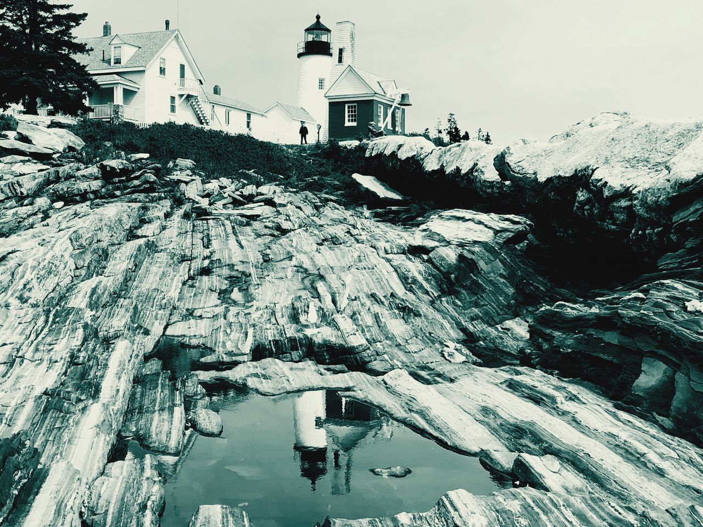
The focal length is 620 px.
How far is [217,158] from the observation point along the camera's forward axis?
3047 cm

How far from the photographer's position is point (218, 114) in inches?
2046

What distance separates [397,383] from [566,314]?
4268mm

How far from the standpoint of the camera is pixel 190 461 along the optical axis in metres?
10.4

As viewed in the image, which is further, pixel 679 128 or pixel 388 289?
pixel 388 289

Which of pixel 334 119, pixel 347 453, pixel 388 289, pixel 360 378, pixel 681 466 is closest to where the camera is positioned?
pixel 681 466

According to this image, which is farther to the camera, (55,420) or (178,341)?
(178,341)

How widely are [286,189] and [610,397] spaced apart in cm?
1741

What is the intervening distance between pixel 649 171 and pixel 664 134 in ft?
3.94

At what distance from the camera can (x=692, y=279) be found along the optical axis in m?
12.1

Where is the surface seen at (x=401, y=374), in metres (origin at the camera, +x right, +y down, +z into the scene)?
(1.11, 2.45, 13.55)

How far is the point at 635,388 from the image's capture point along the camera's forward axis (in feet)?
37.8

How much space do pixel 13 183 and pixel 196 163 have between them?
8825 mm

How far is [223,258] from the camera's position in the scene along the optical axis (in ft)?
60.0

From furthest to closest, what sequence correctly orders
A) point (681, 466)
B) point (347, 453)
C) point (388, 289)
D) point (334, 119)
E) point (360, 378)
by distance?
point (334, 119) → point (388, 289) → point (360, 378) → point (347, 453) → point (681, 466)

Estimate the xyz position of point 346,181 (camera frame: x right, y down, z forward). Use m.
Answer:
(-0.25, -3.89, 29.36)

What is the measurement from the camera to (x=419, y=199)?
995 inches

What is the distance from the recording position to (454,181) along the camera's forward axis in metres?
22.5

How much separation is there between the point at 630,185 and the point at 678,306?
3.42 metres

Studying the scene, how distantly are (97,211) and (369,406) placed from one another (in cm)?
1165

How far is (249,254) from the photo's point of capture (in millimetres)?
18766

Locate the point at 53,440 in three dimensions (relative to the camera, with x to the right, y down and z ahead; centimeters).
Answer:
(-464, 276, 958)
